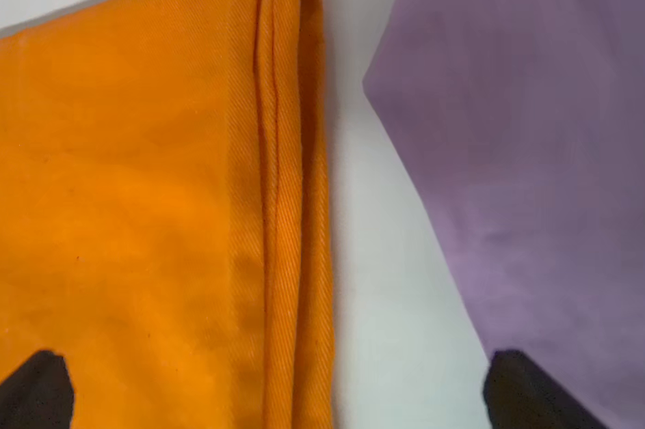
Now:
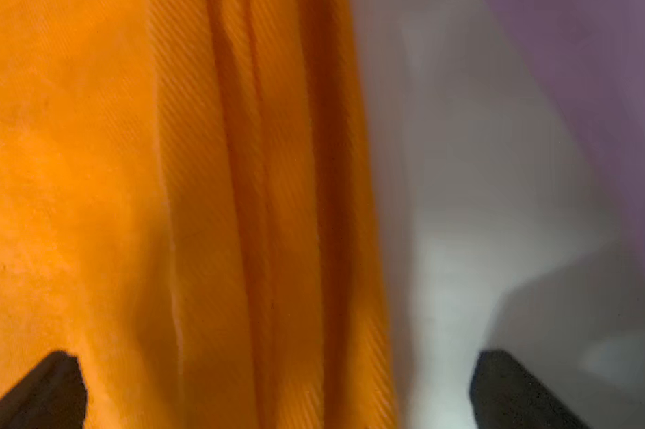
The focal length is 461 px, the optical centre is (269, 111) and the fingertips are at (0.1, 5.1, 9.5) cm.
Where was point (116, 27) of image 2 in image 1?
[198, 113]
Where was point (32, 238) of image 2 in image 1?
[109, 237]
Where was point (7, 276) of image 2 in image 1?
[79, 264]
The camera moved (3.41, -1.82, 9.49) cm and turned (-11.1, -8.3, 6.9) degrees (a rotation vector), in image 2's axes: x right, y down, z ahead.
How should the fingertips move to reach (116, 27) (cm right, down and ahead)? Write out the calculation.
Match in image 1: (198, 113)
Lens distortion: small
With the camera's turn undone = (198, 113) rotated by (11.1, 8.3, -6.9) degrees = (260, 28)
Disparity in x = 260 - 116 = 144 px
Pixels from centre = 260 - 269 = -9 px
Depth = (focal length · move right - pixels from centre · move ahead) / disparity = (461 · 3.41 - (-9) · 9.49) / 144 = (1572.01 - (-85.41)) / 144 = 1657.42 / 144 = 11.5 cm
Right of the camera = (x - centre x) · depth / focal length = (116 - 269) · 11.5 / 461 = -3.8 cm
Down from the camera = (y - centre y) · depth / focal length = (27 - 111) · 11.5 / 461 = -2.1 cm
From the fingertips = (right, down, depth) - fingertips = (-3.8, -2.1, 11.5) - (0.1, 5.1, 9.5) = (-3.9, -7.2, 2.0) cm
Would closing now pinch that exact spot? no
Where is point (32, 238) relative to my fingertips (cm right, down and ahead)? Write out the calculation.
Match in image 1: (109, 237)
Lens distortion: small
With the camera's turn undone = (109, 237) rotated by (11.1, 8.3, -6.9) degrees = (195, 155)
Disparity in x = 195 - 32 = 163 px
Pixels from centre = 195 - 269 = -74 px
Depth = (focal length · move right - pixels from centre · move ahead) / disparity = (461 · 3.41 - (-74) · 9.49) / 163 = (1572.01 - (-702.26)) / 163 = 2274.27 / 163 = 14.0 cm
Right of the camera ≈ -7.3 cm
Down from the camera ≈ 3.6 cm
From the fingertips = (right, down, depth) - fingertips = (-7.3, 3.6, 14.0) - (0.1, 5.1, 9.5) = (-7.4, -1.5, 4.5) cm
Would closing now pinch that exact spot? no
